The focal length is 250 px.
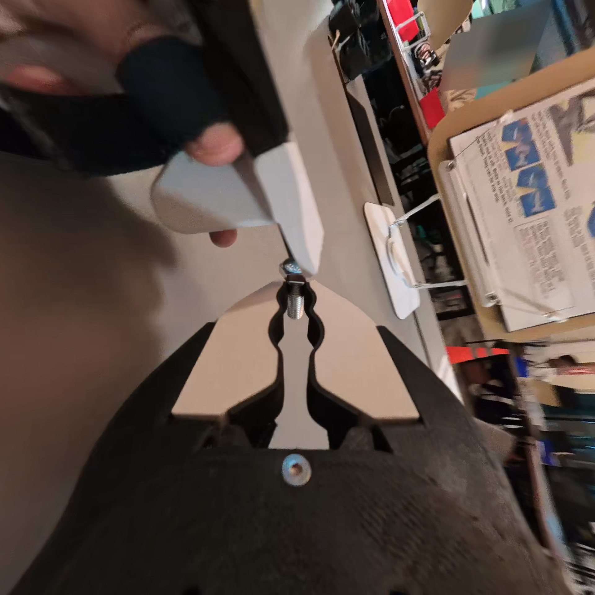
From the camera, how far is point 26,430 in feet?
0.345

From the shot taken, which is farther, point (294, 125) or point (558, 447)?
point (558, 447)

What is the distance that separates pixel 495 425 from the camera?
151.42 inches

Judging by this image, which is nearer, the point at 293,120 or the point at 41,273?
the point at 41,273

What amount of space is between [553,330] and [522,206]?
0.575 feet

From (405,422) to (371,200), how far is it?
50.0 centimetres

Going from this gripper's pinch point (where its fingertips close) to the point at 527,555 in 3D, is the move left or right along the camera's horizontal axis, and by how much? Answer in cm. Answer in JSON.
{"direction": "right", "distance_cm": 4.0}

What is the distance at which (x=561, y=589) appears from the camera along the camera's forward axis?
139.8 centimetres

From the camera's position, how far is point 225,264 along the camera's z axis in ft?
0.659

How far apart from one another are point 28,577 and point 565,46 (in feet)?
20.911

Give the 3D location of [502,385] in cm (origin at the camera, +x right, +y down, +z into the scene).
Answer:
(305.8, 131.8, 371.8)

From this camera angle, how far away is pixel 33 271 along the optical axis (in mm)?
118

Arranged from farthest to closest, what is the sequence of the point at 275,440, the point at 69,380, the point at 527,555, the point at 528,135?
1. the point at 528,135
2. the point at 275,440
3. the point at 69,380
4. the point at 527,555

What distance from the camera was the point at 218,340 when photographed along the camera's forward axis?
88 millimetres

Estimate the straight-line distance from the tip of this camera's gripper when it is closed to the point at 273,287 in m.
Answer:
0.028

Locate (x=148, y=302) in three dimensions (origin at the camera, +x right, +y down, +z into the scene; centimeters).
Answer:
(-9.1, 0.3, 15.2)

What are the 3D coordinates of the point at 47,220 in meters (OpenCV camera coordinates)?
(-0.126, -0.039, 0.126)

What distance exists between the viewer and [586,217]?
319mm

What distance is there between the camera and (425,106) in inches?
63.83

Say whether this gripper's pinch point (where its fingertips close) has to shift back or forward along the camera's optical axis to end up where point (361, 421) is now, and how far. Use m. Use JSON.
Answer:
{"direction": "back", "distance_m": 0.081}

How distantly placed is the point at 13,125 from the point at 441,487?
19.9cm

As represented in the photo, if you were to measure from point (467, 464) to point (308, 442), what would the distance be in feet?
0.632

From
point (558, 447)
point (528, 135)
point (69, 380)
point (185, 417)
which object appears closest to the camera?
point (185, 417)

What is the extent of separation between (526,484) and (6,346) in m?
2.777

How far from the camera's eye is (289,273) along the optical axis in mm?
125

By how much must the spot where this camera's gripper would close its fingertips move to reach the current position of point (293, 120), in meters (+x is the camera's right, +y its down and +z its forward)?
(-0.005, -0.233, 0.193)
